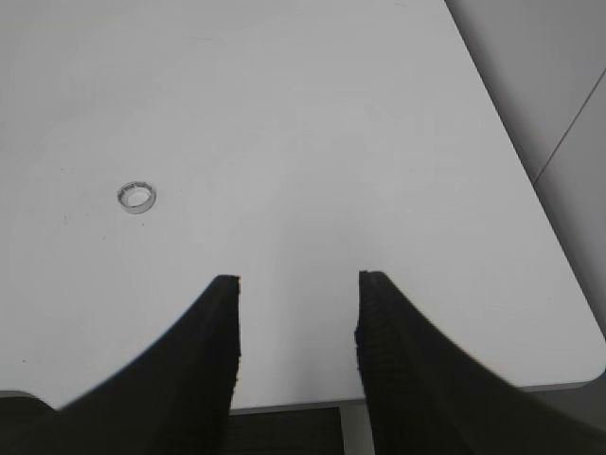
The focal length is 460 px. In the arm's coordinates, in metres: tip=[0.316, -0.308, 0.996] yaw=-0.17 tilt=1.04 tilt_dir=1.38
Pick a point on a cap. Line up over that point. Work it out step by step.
Cap: pixel (137, 198)
Going straight down, the gripper lands at: (280, 449)
Error right in the image ≈ -0.132 m
Error up in the image ≈ 0.209 m
Image right, in the arm's axes = (cos(yaw), sin(yaw)) = (cos(-0.17), sin(-0.17)) = (0.986, -0.169)
Image up, in the arm's axes = (-sin(yaw), cos(yaw)) = (0.169, 0.986)
Move = error right × image right + error up × image up = -0.132 × (0.986, -0.169) + 0.209 × (0.169, 0.986) = (-0.095, 0.228) m
Target = tip + move = (0.316, -0.308) + (-0.095, 0.228) = (0.221, -0.080) m
Length of the move = √((-0.095)² + 0.228²) = 0.247 m
Lined up to begin with (within 0.02 m)? 0.247 ≥ 0.02, so no
